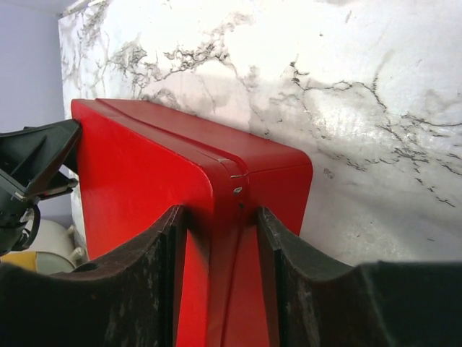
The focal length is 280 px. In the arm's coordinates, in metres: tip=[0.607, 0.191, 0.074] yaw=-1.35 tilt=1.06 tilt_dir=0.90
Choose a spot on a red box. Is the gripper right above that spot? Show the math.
Red box: pixel (145, 173)
Spot straight below the gripper: (291, 196)
Offset right in the image ≈ -0.052 m
Offset up in the image ≈ 0.018 m
Image right, in the arm's axes = (cos(yaw), sin(yaw)) = (cos(-1.35), sin(-1.35)) = (0.219, -0.976)
Image up, in the arm's axes = (-sin(yaw), cos(yaw)) = (0.976, 0.219)
Move = offset right · image right + offset up · image up = -0.052 · (0.219, -0.976) + 0.018 · (0.976, 0.219) = (0.006, 0.055) m
Target = tip + move = (0.607, 0.191) + (0.006, 0.055) = (0.613, 0.246) m
Length of the move = √(0.006² + 0.055²) = 0.055 m
Lined up (within 0.02 m)? 0.055 ≥ 0.02, so no
